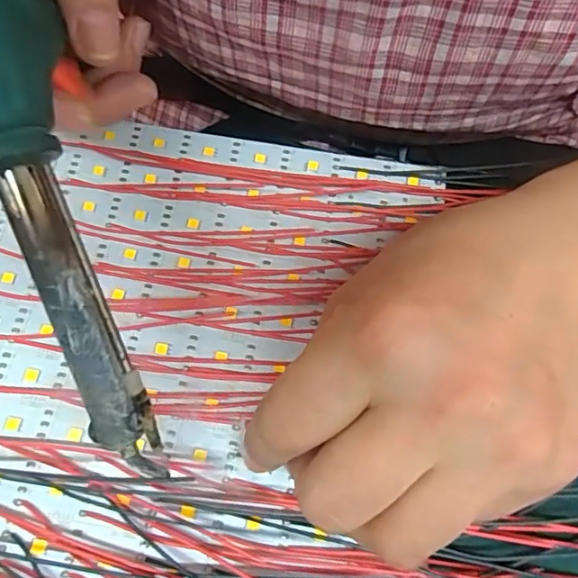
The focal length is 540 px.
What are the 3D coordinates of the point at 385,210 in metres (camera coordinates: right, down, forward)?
(0.044, -0.035, 0.248)

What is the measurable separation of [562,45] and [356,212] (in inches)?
3.86

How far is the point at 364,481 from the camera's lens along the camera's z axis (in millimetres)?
138

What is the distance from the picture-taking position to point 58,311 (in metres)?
0.14

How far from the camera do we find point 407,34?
203mm

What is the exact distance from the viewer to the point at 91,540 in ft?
0.60

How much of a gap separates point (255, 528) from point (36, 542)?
75 millimetres

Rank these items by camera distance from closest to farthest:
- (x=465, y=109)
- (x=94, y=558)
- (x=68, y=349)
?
(x=68, y=349)
(x=94, y=558)
(x=465, y=109)

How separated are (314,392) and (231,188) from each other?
0.13 meters

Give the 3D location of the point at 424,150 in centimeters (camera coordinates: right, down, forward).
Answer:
(7.6, -7.8, 30.9)

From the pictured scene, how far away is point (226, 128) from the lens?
12.68 inches

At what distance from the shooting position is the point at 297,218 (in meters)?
0.24

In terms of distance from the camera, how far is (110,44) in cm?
18.3

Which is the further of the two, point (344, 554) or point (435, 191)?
point (435, 191)

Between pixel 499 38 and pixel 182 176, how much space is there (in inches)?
5.48

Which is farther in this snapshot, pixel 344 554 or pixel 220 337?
pixel 220 337

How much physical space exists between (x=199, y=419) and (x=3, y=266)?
10.7cm

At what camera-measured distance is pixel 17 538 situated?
0.595 ft

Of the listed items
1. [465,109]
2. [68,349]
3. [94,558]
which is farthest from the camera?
[465,109]

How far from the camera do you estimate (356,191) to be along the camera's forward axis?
0.25 m

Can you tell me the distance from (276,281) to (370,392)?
10.3 centimetres

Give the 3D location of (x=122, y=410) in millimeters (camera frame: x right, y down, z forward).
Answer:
(-48, 35, 152)

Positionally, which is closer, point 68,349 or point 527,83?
point 68,349
